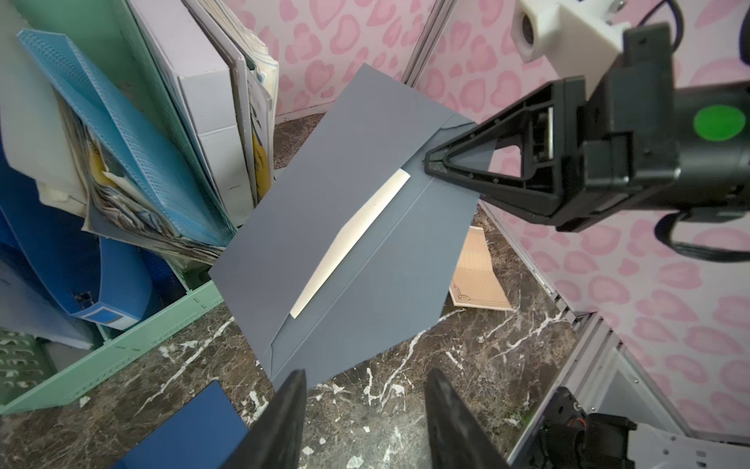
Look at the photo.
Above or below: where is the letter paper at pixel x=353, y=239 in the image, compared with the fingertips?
above
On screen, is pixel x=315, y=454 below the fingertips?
yes
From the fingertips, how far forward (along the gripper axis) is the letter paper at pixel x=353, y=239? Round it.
around 10 centimetres
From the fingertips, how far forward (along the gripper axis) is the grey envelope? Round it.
around 13 centimetres
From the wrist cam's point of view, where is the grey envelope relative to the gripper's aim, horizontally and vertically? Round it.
5 centimetres to the left, 2 centimetres up
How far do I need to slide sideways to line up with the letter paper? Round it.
1 centimetre to the left
